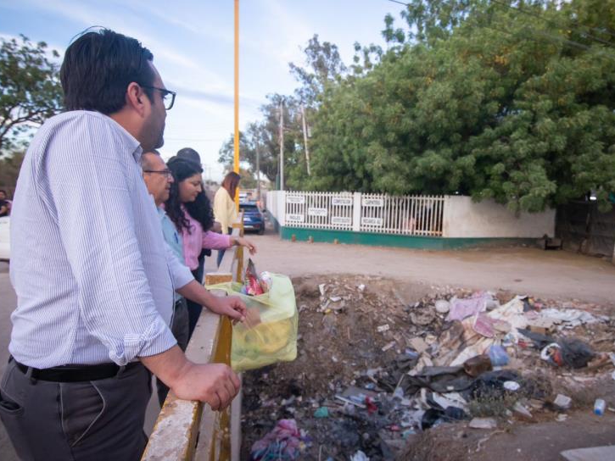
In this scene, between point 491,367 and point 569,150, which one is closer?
point 491,367

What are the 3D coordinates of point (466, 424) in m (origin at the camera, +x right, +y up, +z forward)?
(1.45, -1.76, 3.33)

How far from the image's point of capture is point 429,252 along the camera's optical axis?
421 inches

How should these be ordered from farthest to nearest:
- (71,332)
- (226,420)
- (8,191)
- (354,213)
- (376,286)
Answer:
(8,191) → (354,213) → (376,286) → (226,420) → (71,332)

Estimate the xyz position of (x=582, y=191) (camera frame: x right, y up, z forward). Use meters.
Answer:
(7.08, 0.99, 9.20)

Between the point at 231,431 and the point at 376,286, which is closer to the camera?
the point at 231,431

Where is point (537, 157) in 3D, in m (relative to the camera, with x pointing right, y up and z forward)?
(5.89, 1.88, 9.24)

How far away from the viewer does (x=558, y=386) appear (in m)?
3.89

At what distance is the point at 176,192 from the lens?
3104 millimetres

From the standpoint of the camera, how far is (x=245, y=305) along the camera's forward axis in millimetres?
2198

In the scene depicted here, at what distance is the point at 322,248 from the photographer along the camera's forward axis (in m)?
11.1

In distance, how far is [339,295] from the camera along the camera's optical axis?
668 cm

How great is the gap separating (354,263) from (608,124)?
7.33 m

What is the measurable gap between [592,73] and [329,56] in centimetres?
1846

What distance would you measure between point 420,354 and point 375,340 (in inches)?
28.2

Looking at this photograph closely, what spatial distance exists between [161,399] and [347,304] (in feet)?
13.6

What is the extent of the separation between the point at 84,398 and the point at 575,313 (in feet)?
21.0

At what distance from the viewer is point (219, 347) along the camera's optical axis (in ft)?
6.40

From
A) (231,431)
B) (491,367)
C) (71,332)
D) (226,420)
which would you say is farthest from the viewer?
(491,367)

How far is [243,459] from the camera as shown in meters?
3.60

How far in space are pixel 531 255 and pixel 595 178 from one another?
8.70 ft

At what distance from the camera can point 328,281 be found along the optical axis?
7212mm

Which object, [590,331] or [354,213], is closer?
[590,331]
